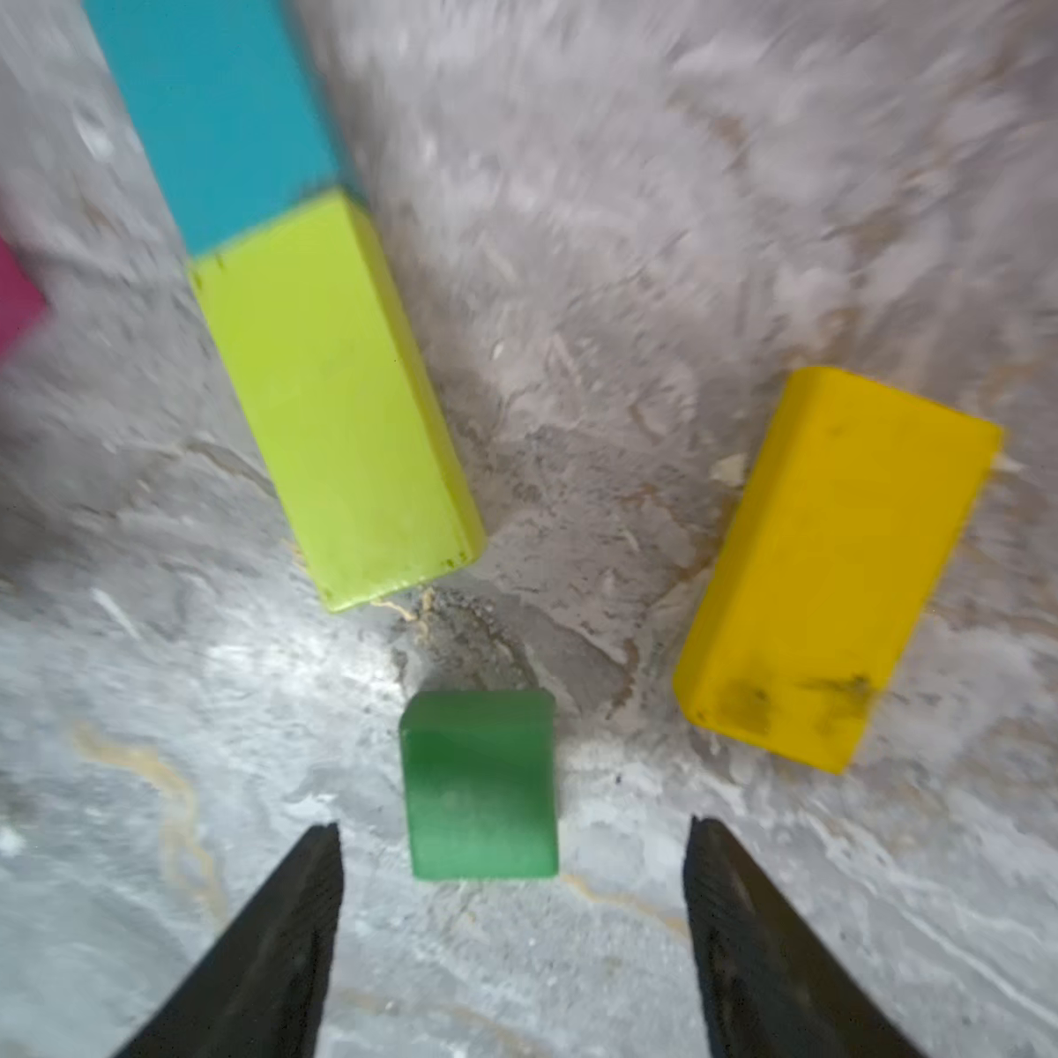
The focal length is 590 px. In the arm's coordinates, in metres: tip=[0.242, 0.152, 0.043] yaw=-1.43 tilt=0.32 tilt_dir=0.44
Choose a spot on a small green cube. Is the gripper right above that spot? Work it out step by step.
Small green cube: pixel (481, 787)
Going straight down, the gripper lands at: (531, 805)
Error right in the picture ≈ -0.009 m
Error up in the picture ≈ 0.003 m
Picture right, in the arm's axes = (cos(yaw), sin(yaw)) = (cos(-1.43), sin(-1.43)) = (0.140, -0.990)
Picture up, in the arm's axes = (-sin(yaw), cos(yaw)) = (0.990, 0.140)
Move = error right · picture right + error up · picture up = -0.009 · (0.140, -0.990) + 0.003 · (0.990, 0.140) = (0.002, 0.009) m
Target = tip + move = (0.242, 0.152) + (0.002, 0.009) = (0.244, 0.161) m
Length of the move = √(0.002² + 0.009²) = 0.009 m
Lined up (within 0.02 m)? 0.009 < 0.02, so yes
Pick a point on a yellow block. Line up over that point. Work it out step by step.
Yellow block: pixel (836, 562)
Going straight down, the gripper lands at: (531, 805)
Error right in the picture ≈ 0.051 m
Error up in the picture ≈ 0.044 m
Picture right, in the arm's axes = (cos(yaw), sin(yaw)) = (cos(-1.43), sin(-1.43)) = (0.140, -0.990)
Picture up, in the arm's axes = (-sin(yaw), cos(yaw)) = (0.990, 0.140)
Move = error right · picture right + error up · picture up = 0.051 · (0.140, -0.990) + 0.044 · (0.990, 0.140) = (0.051, -0.044) m
Target = tip + move = (0.242, 0.152) + (0.051, -0.044) = (0.293, 0.108) m
Length of the move = √(0.051² + (-0.044)²) = 0.067 m
Already lined up (within 0.02 m)? 0.067 ≥ 0.02, so no
